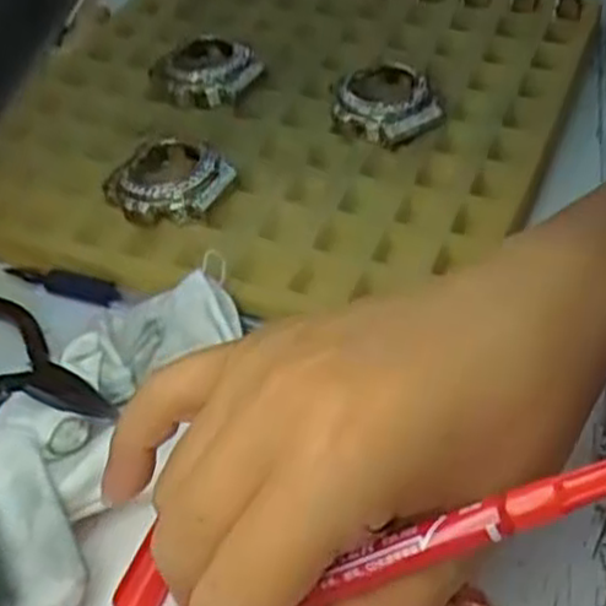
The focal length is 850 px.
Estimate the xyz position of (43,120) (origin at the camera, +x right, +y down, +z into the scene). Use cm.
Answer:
(-12.2, -8.6, 42.9)

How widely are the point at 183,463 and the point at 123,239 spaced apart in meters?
0.177

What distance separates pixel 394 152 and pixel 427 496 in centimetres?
23.1

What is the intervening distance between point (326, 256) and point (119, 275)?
86 millimetres

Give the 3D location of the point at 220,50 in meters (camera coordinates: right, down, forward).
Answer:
(-0.040, -0.127, 0.444)

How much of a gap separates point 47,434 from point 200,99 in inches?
7.75

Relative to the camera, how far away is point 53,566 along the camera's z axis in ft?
0.849

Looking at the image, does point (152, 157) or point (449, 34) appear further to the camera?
point (449, 34)

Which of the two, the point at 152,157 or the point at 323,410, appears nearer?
the point at 323,410

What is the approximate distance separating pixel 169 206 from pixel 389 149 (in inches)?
3.96

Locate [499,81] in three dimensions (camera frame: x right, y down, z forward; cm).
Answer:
(9.6, -10.7, 41.2)

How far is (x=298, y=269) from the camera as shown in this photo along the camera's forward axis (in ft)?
1.114

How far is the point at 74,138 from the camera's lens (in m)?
0.419

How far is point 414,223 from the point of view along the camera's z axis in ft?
1.153

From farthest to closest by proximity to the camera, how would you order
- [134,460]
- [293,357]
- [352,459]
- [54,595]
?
[54,595], [134,460], [293,357], [352,459]

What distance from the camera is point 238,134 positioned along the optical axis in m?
0.404

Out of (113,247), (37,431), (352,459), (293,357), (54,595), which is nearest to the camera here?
(352,459)

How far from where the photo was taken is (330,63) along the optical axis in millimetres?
438

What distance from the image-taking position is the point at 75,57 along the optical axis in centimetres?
46.9

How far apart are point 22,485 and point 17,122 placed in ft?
0.719

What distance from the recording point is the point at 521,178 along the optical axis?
35.6cm

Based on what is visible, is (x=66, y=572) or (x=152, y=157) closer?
(x=66, y=572)

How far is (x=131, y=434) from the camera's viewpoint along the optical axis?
225 millimetres
